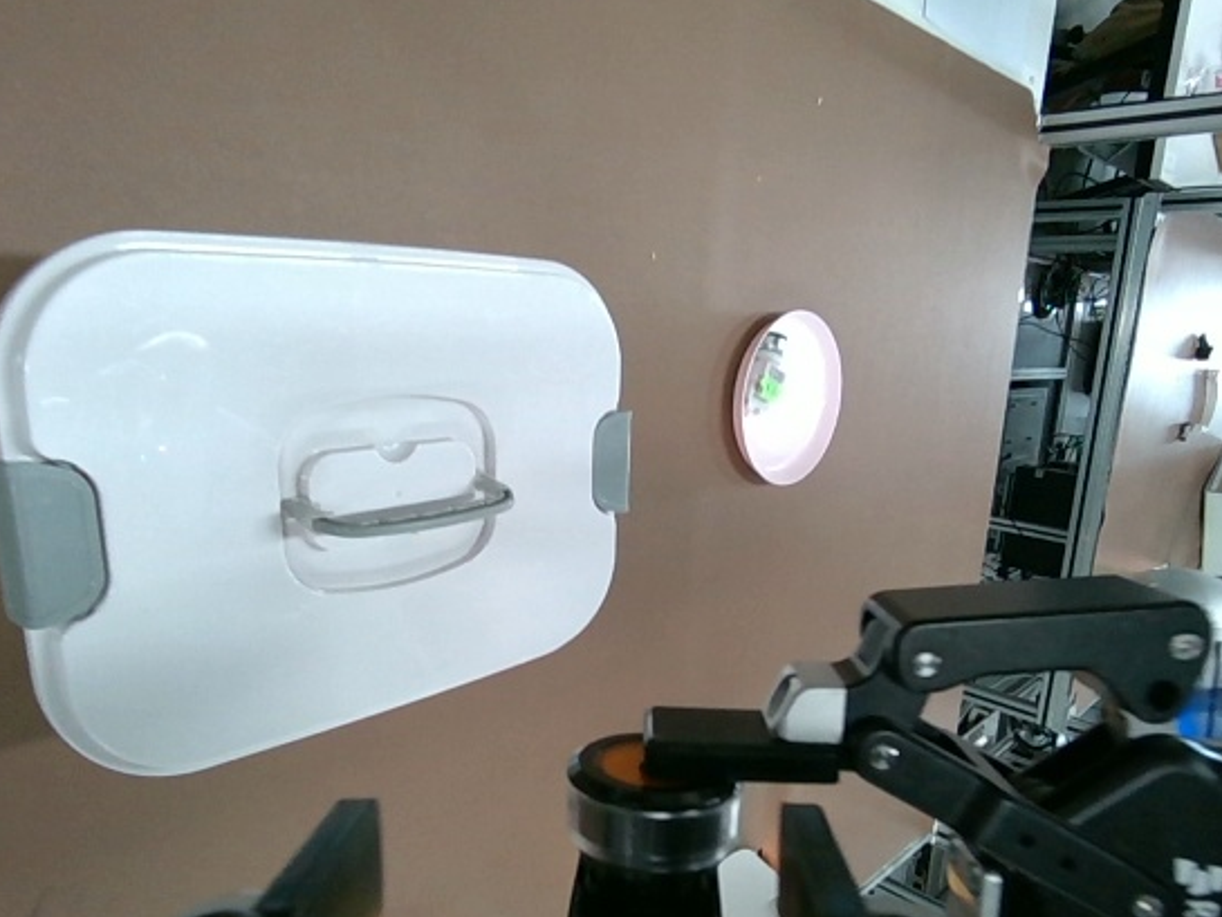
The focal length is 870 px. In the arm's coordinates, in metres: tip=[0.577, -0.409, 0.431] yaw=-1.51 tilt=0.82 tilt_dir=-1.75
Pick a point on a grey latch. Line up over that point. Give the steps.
Grey latch: pixel (45, 521)
Going straight down, the gripper lands at: (113, 575)
Offset right in the image ~ -0.019 m
Offset up in the image ~ 0.026 m
Image right, in the arm's axes = (cos(yaw), sin(yaw)) = (cos(-1.51), sin(-1.51)) = (0.061, -0.998)
Image up, in the arm's axes = (-sin(yaw), cos(yaw)) = (0.998, 0.061)
Move = offset right * image right + offset up * image up = -0.019 * (0.061, -0.998) + 0.026 * (0.998, 0.061) = (0.025, 0.021) m
Target = tip + move = (0.577, -0.409) + (0.025, 0.021) = (0.602, -0.388) m
Length of the move = sqrt(0.025**2 + 0.021**2) = 0.033 m
Lined up before the move (within 0.02 m)? 0.033 >= 0.02, so no
